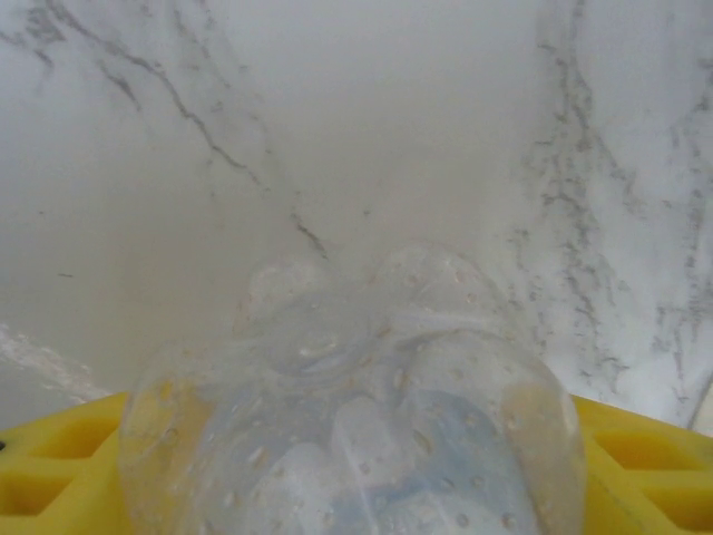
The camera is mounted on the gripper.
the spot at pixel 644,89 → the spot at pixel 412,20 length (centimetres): 7.4
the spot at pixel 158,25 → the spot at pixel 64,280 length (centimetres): 5.3
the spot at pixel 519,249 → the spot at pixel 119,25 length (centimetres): 10.8
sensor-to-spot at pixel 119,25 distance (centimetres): 7.7
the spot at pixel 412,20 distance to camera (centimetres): 9.3
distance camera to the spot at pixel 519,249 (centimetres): 12.5
